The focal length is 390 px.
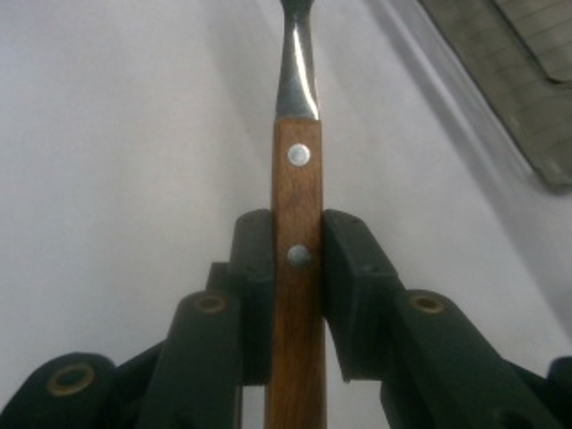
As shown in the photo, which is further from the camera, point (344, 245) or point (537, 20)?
point (537, 20)

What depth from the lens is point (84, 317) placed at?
142 mm

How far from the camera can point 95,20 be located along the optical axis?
176 mm

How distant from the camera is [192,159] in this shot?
6.35 inches

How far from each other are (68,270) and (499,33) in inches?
7.51

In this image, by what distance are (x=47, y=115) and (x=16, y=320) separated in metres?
0.086

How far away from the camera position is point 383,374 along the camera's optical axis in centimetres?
7.3

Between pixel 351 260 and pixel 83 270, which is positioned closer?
pixel 351 260

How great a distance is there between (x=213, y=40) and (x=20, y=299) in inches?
5.38

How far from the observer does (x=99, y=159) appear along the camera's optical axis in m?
0.158

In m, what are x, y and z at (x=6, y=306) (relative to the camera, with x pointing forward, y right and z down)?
(0.141, -0.107, 0.035)

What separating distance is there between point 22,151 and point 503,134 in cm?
20.6

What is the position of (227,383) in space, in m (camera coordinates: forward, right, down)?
(0.050, -0.008, 0.022)

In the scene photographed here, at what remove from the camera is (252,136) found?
0.546 feet

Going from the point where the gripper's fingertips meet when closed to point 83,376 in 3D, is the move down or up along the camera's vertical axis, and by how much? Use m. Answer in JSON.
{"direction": "down", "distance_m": 0.017}

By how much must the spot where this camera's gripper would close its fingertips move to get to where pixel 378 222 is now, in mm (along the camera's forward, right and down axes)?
(48, 35, -3)

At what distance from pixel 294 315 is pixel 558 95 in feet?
0.422

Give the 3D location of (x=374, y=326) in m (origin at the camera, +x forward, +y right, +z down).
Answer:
(0.072, 0.016, 0.021)

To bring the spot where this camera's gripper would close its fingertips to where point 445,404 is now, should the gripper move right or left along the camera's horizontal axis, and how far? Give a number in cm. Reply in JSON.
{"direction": "right", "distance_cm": 1.8}

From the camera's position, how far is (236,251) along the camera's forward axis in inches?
3.12

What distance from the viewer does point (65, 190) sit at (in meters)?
0.154

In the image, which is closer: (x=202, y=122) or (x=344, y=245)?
(x=344, y=245)

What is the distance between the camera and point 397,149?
16.9 cm

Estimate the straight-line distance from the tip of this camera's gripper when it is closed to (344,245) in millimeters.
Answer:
35

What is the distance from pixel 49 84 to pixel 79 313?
0.102 m
